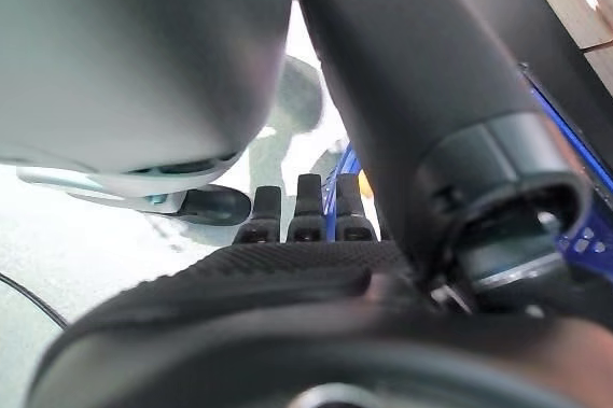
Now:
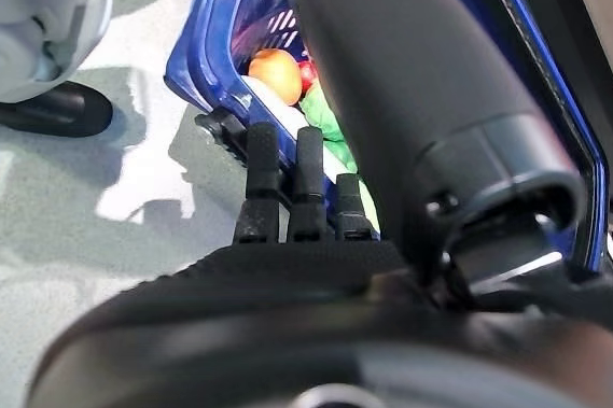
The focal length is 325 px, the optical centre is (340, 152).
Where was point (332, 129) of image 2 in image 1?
hidden
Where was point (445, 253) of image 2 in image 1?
on the gripper
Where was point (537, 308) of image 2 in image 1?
on the gripper
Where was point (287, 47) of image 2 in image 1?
hidden
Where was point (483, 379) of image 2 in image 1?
on the gripper
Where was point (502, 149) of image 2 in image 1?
on the gripper
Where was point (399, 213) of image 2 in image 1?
on the gripper
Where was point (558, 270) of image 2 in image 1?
on the gripper
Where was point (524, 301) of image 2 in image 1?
on the gripper
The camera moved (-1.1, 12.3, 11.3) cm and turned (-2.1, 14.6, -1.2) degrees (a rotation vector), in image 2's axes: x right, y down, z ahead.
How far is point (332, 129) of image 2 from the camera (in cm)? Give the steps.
Match in image 1: hidden, so can't triangulate
Depth by eye ~ 43.9 cm
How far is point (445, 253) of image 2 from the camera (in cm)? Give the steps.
Match in image 1: it moves with the camera, so can't triangulate
Depth by eye ~ 5.7 cm
